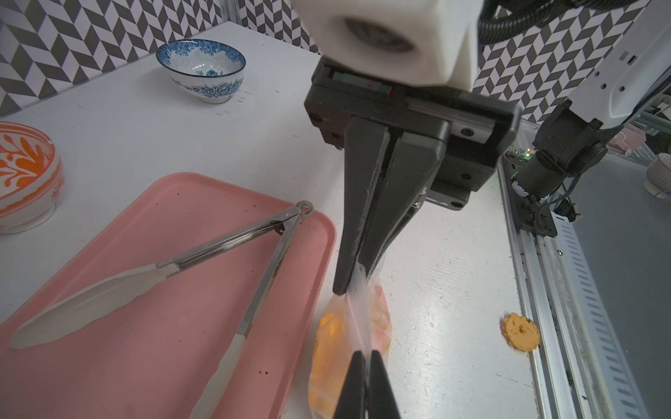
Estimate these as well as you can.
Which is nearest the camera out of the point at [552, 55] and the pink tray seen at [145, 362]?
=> pink tray seen at [145, 362]
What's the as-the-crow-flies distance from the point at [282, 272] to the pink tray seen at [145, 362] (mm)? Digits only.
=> 124
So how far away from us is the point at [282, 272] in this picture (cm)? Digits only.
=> 25.1
